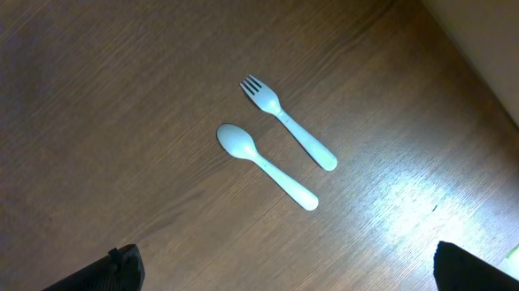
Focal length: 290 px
Input: Gripper aimed at the fork at pixel column 259, row 91, within 5 cm?
Output: yes
Input: How far sideways must you move the gripper to be aligned with the white spoon at pixel column 235, row 139? Round it. Tell me briefly.
Output: Around 6 cm to the left.
Input: How far does the hand have to reach forward to get level with the fork at pixel column 259, row 91? Round it. Tell me briefly.
Output: Around 28 cm to go.
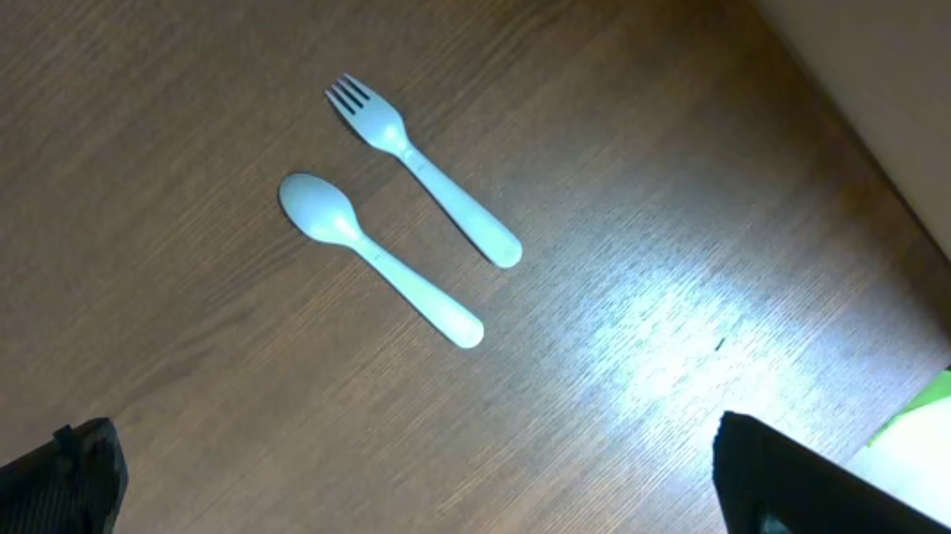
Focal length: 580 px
Input: Gripper aimed at the fork at pixel column 362, row 106, within 1 cm?
Output: no
Input: How far does the hand have to reach forward to get level with the fork at pixel column 362, row 106? Round it. Tell me briefly.
Output: Around 28 cm to go.
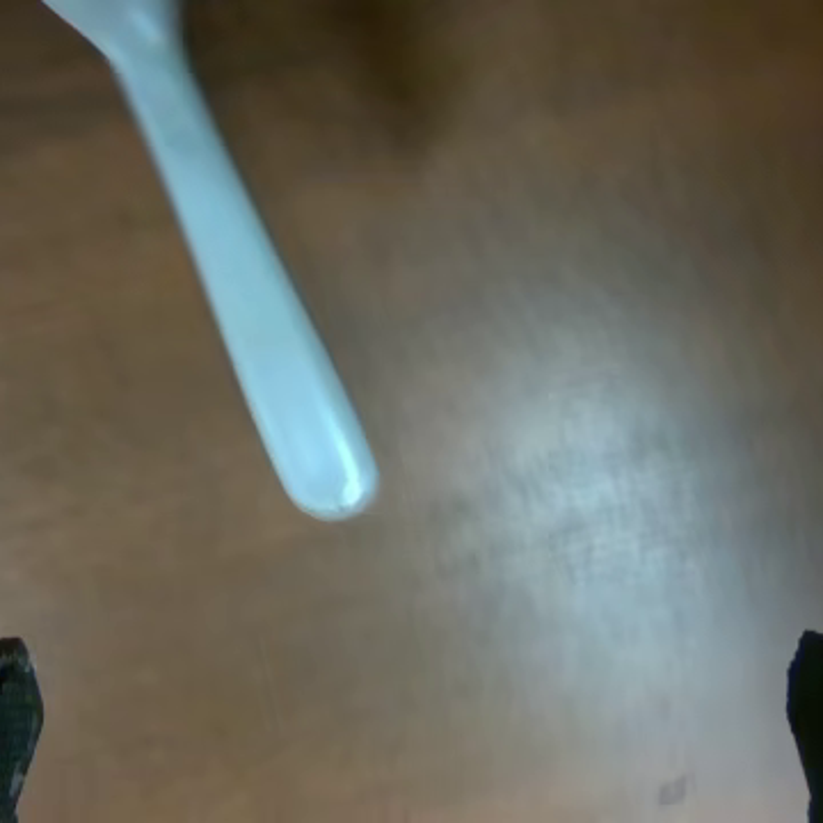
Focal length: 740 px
Input: Gripper aimed at the white plastic fork at pixel column 314, row 437, within 3 cm?
Output: yes
Input: How far does the hand have to reach forward to get level with the white plastic fork at pixel column 314, row 437? Round it. Tell me briefly.
Output: Around 7 cm to go.
